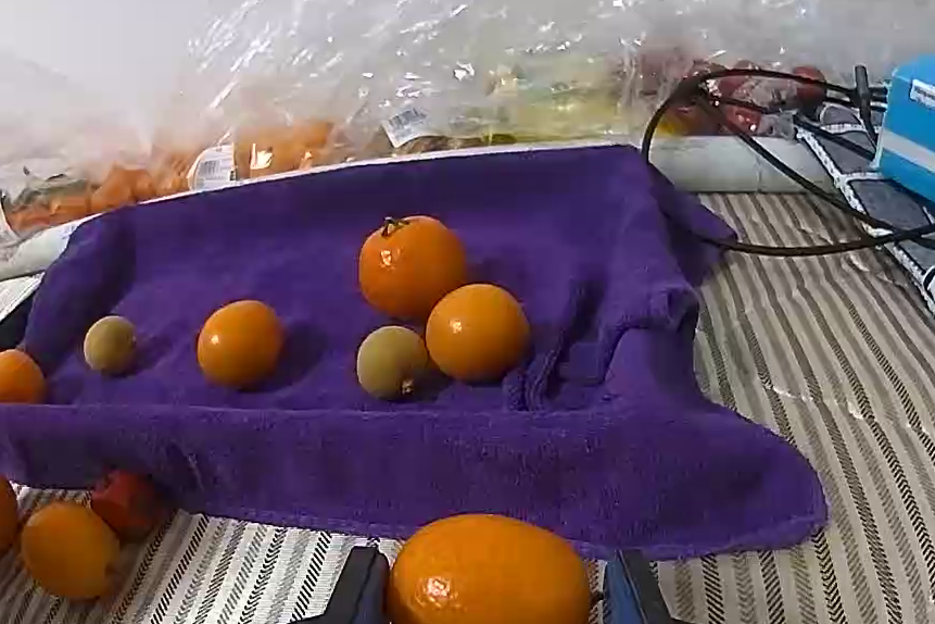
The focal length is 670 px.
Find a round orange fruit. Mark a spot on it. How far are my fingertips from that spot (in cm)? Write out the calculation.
Where the fingertips would meet: at (502, 581), depth ≈ 12.9 cm
Round orange fruit: at (475, 336), depth ≈ 21.8 cm
Ahead = object depth − fingertip depth = 21.8 − 12.9 = 8.9 cm
Right of the fingertips ≈ -0.8 cm
Down from the fingertips ≈ -5.6 cm
Straight-line distance = √(ahead² + right² + down²) = √(8.9² + (-0.8)² + (-5.6)²) = 10.5 cm
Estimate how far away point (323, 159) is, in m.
0.415
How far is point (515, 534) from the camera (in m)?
0.115
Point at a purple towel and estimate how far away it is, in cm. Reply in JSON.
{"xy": [602, 444], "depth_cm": 15.9}
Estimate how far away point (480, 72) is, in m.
0.370
